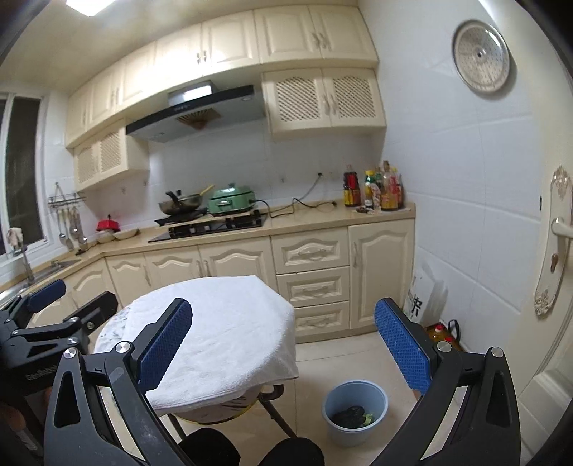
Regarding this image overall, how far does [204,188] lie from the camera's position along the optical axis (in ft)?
5.140

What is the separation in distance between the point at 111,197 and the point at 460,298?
256.4cm

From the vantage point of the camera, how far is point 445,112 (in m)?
0.589

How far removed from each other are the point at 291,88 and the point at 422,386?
140.3 centimetres

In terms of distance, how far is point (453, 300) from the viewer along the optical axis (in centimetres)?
71.4

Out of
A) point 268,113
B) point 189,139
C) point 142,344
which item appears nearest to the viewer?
point 142,344

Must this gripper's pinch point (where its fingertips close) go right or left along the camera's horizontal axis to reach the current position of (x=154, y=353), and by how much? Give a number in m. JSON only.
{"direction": "left", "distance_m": 0.055}

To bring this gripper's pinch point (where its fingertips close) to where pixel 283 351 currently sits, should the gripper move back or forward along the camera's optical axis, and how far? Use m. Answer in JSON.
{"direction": "forward", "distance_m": 0.261}

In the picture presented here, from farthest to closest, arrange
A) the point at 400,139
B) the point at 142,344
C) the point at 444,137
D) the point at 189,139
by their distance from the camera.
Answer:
the point at 189,139 → the point at 400,139 → the point at 444,137 → the point at 142,344

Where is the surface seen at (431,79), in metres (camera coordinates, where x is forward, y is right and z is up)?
(0.588, 0.636, 0.657)

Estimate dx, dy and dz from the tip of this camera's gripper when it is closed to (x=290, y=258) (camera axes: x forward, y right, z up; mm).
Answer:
(982, 50, -82)

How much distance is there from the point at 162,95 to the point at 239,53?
557 millimetres

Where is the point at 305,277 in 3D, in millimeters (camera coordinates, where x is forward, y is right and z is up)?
(1133, 130, -217)

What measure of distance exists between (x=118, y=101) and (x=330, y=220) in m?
1.631

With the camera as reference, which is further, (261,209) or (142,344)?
(261,209)

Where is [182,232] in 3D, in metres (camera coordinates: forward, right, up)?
(1.254, -0.600, 0.021)

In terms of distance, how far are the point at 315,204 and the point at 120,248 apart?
137.7cm

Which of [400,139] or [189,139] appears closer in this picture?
[400,139]

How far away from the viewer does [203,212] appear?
1295 mm

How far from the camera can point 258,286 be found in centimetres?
64.2

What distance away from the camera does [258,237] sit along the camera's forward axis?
3.582 feet

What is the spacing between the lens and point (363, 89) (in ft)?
3.581

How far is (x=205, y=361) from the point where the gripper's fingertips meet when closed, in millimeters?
326

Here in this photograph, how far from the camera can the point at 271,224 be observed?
1158 mm

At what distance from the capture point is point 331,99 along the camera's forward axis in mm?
1119

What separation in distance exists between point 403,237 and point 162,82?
1.712m

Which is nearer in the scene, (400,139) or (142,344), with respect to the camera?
(142,344)
